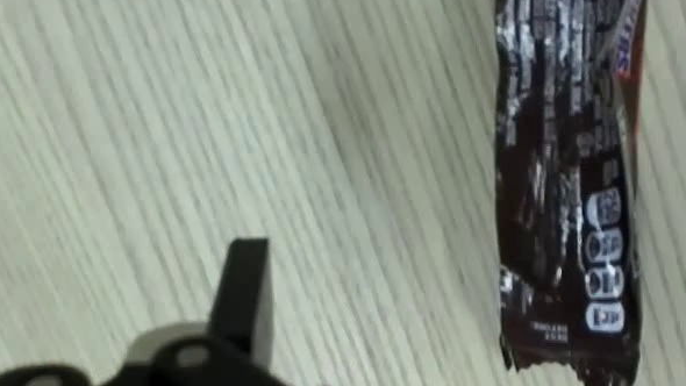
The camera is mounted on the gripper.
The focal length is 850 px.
Input: Say the depth of the point at column 69, row 263.
A: 47 centimeters
B: 11 centimeters
C: 6 centimeters
D: 23 centimeters
Output: D
Input: Distance of the point at column 448, row 187 from the lens?
A: 10 centimeters
B: 21 centimeters
C: 5 centimeters
Output: B
Input: How far away does the point at column 402, row 101 sit from the point where this was shot?
A: 20 centimeters
B: 31 centimeters
C: 48 centimeters
Output: A
Input: Need depth of the point at column 536, row 234 from the camera.
A: 19 centimeters
B: 41 centimeters
C: 88 centimeters
Output: A
Input: For this image, determine the depth of the point at column 231, row 162.
A: 14 centimeters
B: 9 centimeters
C: 32 centimeters
D: 21 centimeters
Output: D
Input: How far does the point at column 19, row 79 lie from the point of view of this shot?
A: 5 centimeters
B: 21 centimeters
C: 10 centimeters
D: 2 centimeters
Output: B
Input: I need the actual distance from the point at column 19, row 79 to the point at column 69, row 263, not the on-screen one.
A: 11 centimeters
B: 5 centimeters
Output: B
